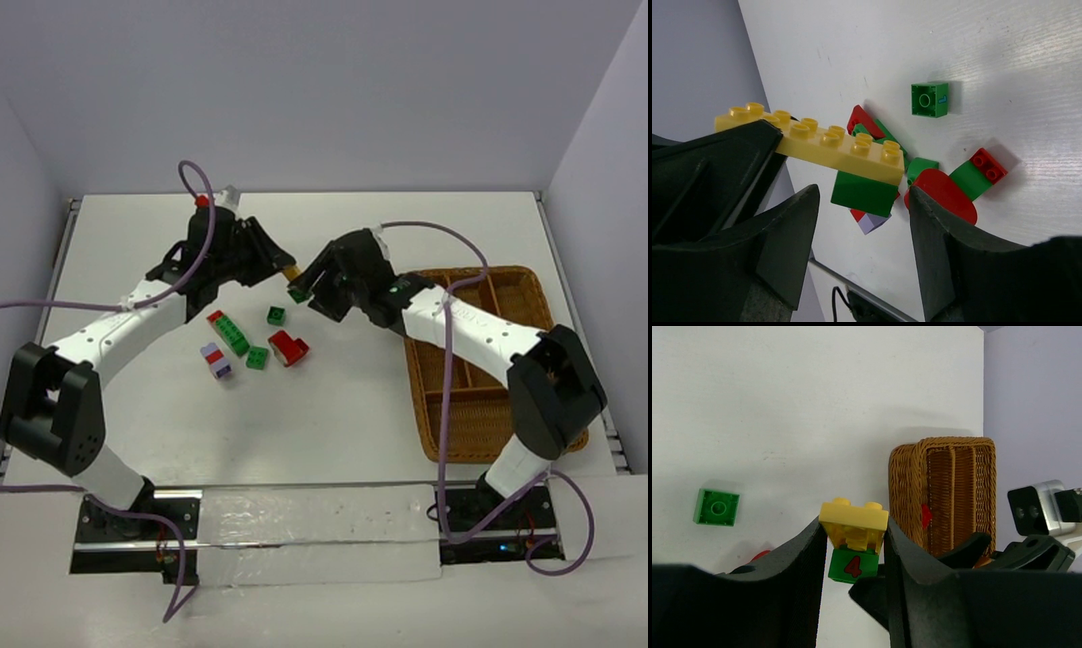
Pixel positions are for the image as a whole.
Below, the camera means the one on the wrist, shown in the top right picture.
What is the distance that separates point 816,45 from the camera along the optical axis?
15.98 inches

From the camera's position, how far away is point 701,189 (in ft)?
0.403

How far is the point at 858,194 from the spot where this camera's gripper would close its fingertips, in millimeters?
16

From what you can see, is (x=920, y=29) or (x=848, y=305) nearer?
(x=920, y=29)

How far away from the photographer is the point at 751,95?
2.166ft

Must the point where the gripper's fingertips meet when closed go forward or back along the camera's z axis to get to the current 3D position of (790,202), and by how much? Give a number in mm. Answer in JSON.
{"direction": "back", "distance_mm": 35}

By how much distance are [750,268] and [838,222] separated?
1.559 ft

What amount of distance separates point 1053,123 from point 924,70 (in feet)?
0.428

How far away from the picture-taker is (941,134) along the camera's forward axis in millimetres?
282

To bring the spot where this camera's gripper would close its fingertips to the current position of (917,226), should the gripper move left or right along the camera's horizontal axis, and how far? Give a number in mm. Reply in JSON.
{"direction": "right", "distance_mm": 26}

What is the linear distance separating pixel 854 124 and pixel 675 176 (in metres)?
0.238

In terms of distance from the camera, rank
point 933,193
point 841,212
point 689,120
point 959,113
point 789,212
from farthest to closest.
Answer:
point 689,120 → point 841,212 → point 959,113 → point 933,193 → point 789,212

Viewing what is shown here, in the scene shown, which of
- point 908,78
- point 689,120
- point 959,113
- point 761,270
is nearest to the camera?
point 761,270

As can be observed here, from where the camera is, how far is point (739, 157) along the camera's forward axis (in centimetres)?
12.2

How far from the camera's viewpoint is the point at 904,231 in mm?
379

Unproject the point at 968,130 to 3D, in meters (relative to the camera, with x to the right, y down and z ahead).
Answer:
(0.094, -0.028, 0.257)

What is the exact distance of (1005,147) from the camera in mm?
234

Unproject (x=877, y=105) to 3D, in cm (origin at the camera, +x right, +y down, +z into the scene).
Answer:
(0.7, -7.1, 34.4)

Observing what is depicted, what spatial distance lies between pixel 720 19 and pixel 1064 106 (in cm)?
72.7

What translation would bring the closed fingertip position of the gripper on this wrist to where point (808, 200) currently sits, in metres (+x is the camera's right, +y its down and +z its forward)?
(-0.026, 0.002, -0.020)

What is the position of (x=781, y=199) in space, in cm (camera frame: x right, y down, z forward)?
(-23.9, 10.3, 68.7)

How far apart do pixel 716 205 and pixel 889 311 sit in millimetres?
441

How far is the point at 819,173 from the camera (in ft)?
1.749

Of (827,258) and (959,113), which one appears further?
(827,258)

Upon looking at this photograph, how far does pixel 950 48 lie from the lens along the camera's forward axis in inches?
9.67

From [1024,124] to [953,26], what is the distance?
10.9 cm

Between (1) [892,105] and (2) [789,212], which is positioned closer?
(2) [789,212]
